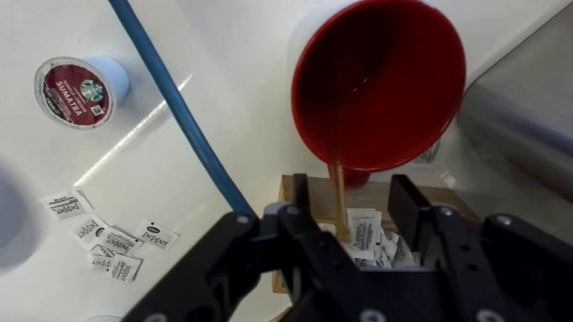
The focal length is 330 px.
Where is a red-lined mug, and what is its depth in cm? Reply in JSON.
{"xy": [377, 59], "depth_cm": 25.7}
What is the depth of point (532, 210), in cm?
36.1
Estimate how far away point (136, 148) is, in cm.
28.5
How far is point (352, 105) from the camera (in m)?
0.256
